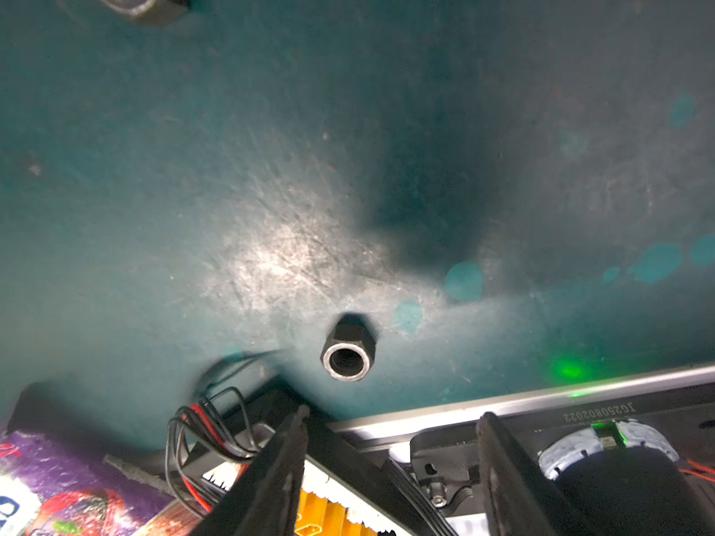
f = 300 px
Estimate the camera's range to the single black nut at 348,353. Approximately 13.6 centimetres.
Check: the surface at 113,228 nearer than 20 centimetres to camera? Reply YES or NO. YES.
Depth of the surface at 569,304 from the viewer? Approximately 12.0 centimetres.
What's the distance from my viewpoint to the surface at 133,175? Approximately 11.7 centimetres.
I'm checking: the surface at 111,182 further than 20 centimetres from the camera? Reply YES or NO. NO.
Depth to the surface at 625,334, please. Approximately 12.4 centimetres.
